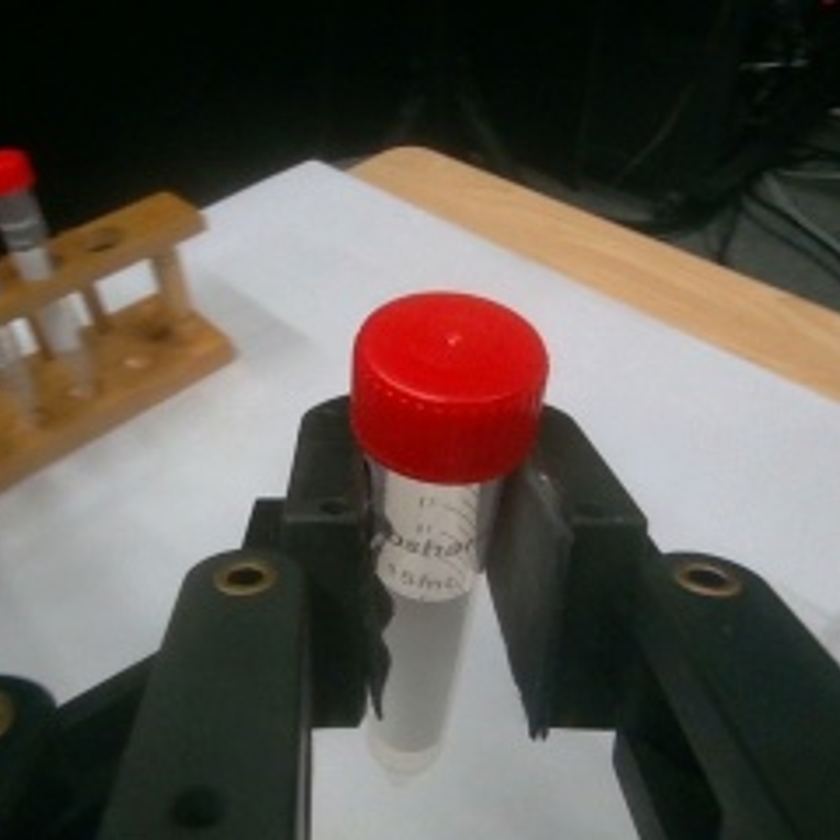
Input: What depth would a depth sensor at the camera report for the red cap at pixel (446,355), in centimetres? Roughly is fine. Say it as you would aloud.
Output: Seven centimetres
